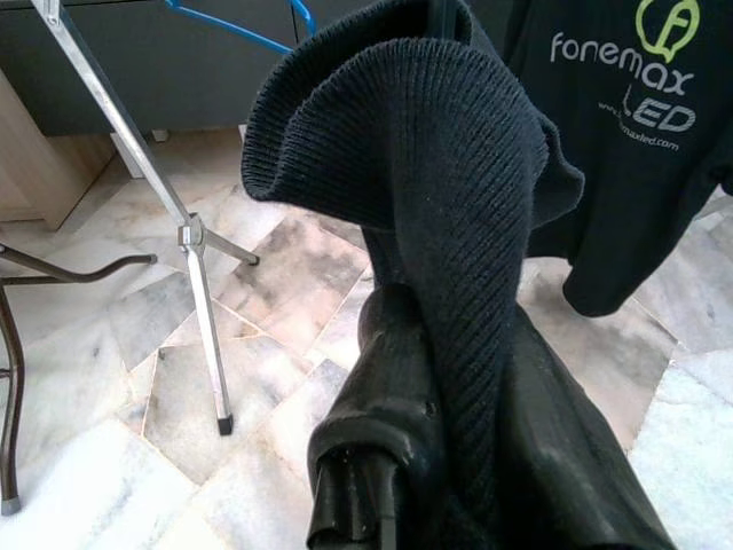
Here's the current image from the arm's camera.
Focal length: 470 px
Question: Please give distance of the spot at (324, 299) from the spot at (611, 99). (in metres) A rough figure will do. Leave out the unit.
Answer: 0.71

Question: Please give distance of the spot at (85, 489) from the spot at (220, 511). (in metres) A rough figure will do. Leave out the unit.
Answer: 0.26

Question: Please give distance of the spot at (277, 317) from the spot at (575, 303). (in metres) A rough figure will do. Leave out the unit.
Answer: 0.64

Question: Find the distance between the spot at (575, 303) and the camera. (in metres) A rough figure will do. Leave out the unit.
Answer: 0.91

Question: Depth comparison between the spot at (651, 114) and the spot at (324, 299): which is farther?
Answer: spot at (324, 299)

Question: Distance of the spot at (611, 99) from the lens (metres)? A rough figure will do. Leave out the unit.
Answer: 0.63

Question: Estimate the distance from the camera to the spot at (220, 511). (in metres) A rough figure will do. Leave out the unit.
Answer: 0.78

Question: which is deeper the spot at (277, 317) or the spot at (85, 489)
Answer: spot at (277, 317)

